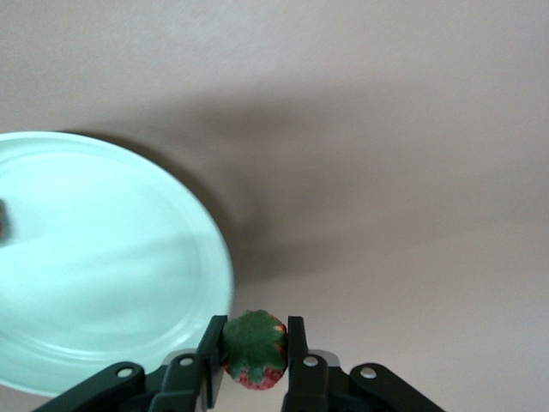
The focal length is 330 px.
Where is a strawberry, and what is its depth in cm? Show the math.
Location: (253, 349)
Endpoints: (253, 311), (253, 389)
Span in pixels = 389 - 311 = 78 px
Real span ~ 3.1 cm
Depth = focal length * real span / span in pixels = 330 * 3.1 / 78 = 13.1 cm
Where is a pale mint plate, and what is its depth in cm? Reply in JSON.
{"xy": [103, 257], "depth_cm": 23.0}
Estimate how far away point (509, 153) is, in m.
0.243
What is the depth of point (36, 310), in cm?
23.7
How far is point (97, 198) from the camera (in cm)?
21.4
